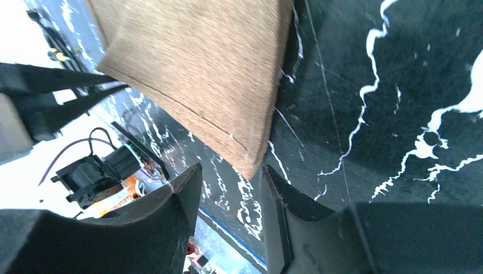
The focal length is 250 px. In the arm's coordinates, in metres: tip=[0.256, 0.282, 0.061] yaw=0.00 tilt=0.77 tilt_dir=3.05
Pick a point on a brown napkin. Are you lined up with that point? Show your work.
Brown napkin: pixel (195, 51)
Spot straight below the gripper: (263, 140)
Gap right in the image ≈ -0.066 m
Gap up in the image ≈ 0.039 m
Image right, in the arm's axes = (cos(yaw), sin(yaw)) = (cos(0.00), sin(0.00)) = (1.000, 0.000)
Image up, in the arm's axes = (-sin(yaw), cos(yaw)) = (0.000, 1.000)
Move = gap right * image right + gap up * image up = -0.066 * (1.000, 0.000) + 0.039 * (0.000, 1.000) = (-0.066, 0.039) m
Goal = tip + move = (0.256, 0.282) + (-0.066, 0.039) = (0.190, 0.321) m
Distance to move = sqrt((-0.066)^2 + 0.039^2) = 0.077 m
Lined up (within 0.02 m)? 0.077 >= 0.02, so no
